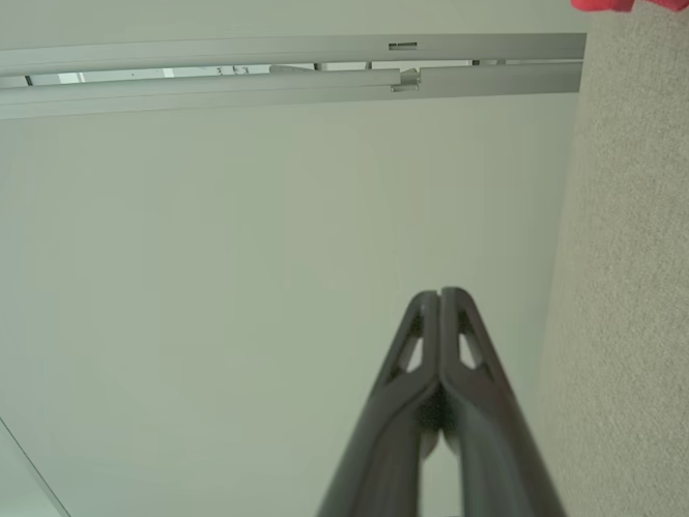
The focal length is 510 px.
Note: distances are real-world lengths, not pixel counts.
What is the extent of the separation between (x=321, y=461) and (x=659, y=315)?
34.93 inches

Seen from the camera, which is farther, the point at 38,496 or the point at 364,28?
the point at 38,496

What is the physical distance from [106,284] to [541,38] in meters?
0.705

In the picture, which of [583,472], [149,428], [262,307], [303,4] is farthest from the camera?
[149,428]

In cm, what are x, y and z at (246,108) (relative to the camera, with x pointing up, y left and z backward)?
(19.2, 12.2, -68.5)

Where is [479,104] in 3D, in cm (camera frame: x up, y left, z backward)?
(20.4, -17.9, -66.1)

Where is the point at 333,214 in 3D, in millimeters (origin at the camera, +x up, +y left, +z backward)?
(63, 13, -753)

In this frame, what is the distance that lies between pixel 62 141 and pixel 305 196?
0.309 metres

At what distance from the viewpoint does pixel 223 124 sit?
2.293 feet

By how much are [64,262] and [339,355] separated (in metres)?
0.430

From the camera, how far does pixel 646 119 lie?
0.242 m

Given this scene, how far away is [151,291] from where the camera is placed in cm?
82.6

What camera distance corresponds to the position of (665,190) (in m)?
0.224

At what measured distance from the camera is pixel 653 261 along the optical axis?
237 millimetres

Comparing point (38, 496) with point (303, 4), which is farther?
point (38, 496)

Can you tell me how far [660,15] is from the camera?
0.732 feet

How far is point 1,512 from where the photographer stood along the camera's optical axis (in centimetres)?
109.9

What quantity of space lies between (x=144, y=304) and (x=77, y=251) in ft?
0.391

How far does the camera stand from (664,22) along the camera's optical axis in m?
0.219

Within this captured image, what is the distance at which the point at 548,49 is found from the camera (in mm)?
620

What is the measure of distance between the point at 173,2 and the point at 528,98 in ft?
1.482

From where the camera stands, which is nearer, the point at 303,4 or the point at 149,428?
the point at 303,4

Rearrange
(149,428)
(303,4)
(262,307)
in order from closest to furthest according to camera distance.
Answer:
(303,4)
(262,307)
(149,428)
